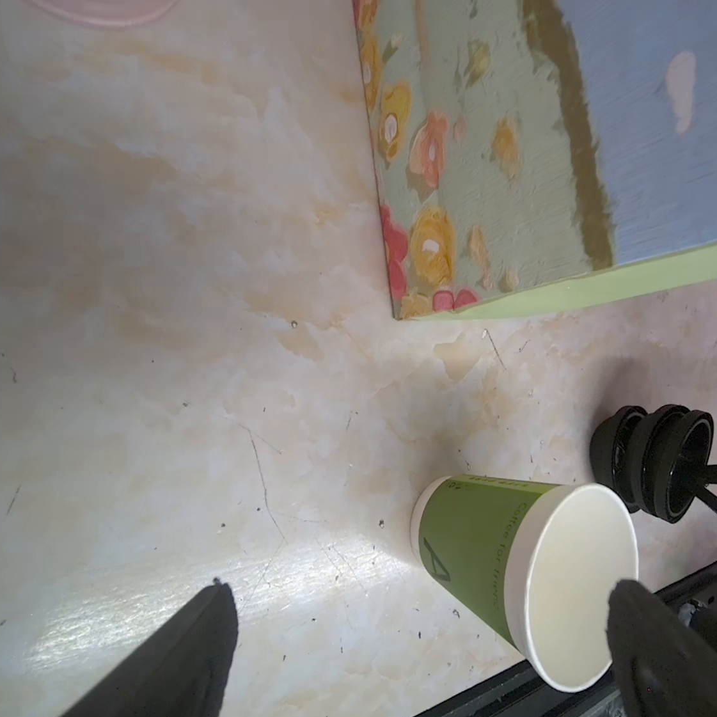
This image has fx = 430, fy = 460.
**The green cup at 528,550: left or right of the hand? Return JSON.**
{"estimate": "right"}

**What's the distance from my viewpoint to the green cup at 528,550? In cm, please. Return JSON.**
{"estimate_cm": 18.7}

